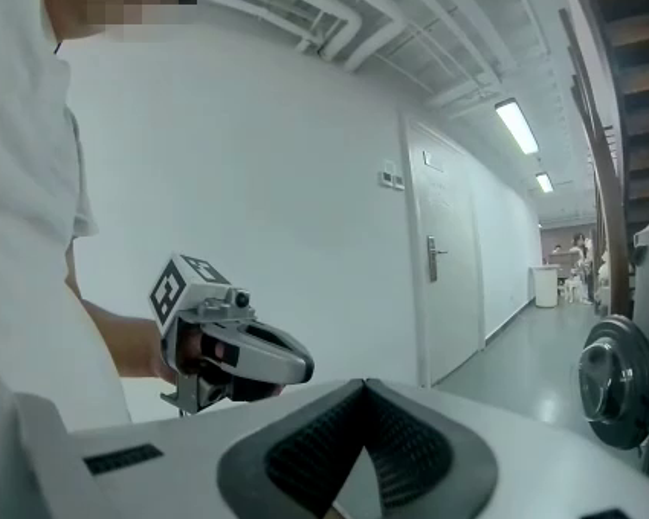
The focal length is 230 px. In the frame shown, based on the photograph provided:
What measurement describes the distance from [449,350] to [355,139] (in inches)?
68.85

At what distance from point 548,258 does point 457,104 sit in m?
4.476

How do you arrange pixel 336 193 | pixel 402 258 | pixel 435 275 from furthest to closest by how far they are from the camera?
pixel 435 275 > pixel 402 258 > pixel 336 193

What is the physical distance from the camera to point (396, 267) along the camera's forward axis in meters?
1.370

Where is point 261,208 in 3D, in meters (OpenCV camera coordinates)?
(-0.267, -0.215, 0.970)

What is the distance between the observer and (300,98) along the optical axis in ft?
3.625

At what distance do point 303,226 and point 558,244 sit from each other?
562.4cm

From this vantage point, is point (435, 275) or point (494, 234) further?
point (494, 234)

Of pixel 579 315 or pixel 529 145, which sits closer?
pixel 529 145

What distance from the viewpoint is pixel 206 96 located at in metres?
0.863

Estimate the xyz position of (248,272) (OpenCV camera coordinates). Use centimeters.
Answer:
(-30.6, 5.0, 91.8)

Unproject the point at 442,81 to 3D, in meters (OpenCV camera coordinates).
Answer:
(1.002, -1.669, 1.627)

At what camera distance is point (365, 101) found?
53.60 inches

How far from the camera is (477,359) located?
5.875 ft

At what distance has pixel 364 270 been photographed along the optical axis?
1228 mm

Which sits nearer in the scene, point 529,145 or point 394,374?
point 394,374

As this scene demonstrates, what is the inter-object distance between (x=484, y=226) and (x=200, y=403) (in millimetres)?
2904

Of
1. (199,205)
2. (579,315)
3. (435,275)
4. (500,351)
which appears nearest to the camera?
(199,205)

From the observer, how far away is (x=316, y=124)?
1150 mm

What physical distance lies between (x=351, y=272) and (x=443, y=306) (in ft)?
3.118

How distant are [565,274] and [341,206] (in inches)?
217.41

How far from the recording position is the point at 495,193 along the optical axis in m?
2.627

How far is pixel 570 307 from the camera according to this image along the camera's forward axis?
2626 mm
